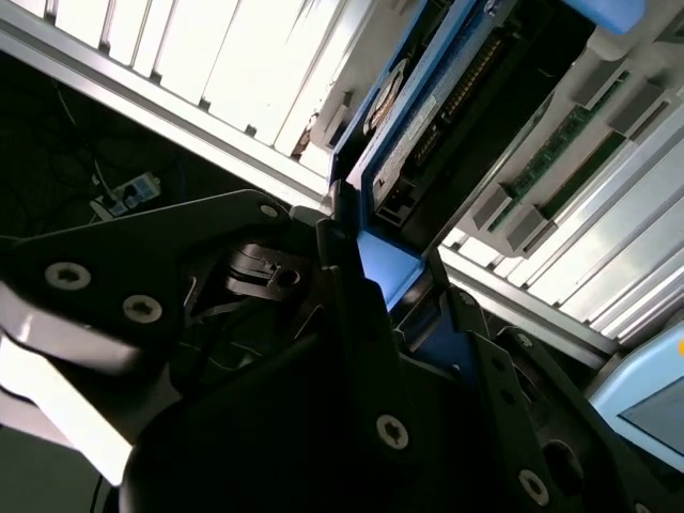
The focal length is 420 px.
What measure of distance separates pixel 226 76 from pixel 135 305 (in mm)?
285

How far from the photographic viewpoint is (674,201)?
339 mm

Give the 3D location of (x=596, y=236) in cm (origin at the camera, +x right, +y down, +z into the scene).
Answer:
(21.9, -1.5, 35.9)

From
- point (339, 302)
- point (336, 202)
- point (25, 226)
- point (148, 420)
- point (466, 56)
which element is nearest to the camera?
point (148, 420)

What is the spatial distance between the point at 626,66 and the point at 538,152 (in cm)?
7.4

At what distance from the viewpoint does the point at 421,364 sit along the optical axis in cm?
9.5

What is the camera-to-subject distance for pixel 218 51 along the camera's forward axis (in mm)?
303

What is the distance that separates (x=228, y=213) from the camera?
102mm

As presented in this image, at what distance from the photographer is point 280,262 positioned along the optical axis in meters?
0.109

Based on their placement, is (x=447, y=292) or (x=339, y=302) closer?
(x=339, y=302)

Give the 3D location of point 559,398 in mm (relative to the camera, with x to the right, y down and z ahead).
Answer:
(55, 36, 105)

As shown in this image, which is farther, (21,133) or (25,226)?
(25,226)

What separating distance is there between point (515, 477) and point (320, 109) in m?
0.291

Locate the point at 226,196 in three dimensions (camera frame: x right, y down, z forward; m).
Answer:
(-0.029, -0.015, 0.108)

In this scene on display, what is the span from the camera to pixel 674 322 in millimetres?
376

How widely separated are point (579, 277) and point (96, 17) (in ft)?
1.447

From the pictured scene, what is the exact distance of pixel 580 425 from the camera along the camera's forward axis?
98 millimetres

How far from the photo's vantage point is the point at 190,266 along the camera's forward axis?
0.088m

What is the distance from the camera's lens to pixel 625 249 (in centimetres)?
36.4

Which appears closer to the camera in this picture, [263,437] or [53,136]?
[263,437]

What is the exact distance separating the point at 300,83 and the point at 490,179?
22.6 cm

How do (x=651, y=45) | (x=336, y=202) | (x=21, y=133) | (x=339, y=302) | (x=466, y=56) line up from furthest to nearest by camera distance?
(x=21, y=133)
(x=651, y=45)
(x=336, y=202)
(x=466, y=56)
(x=339, y=302)

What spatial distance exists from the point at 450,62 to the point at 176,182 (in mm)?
1259
